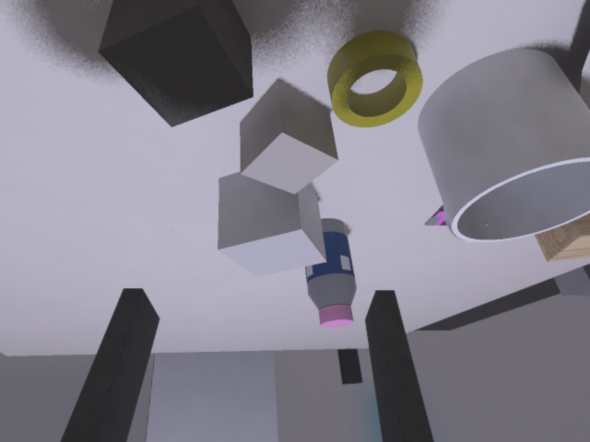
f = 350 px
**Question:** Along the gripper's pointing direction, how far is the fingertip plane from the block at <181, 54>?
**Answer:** About 73mm

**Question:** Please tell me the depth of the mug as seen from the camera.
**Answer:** About 174mm

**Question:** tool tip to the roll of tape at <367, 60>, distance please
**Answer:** About 126mm

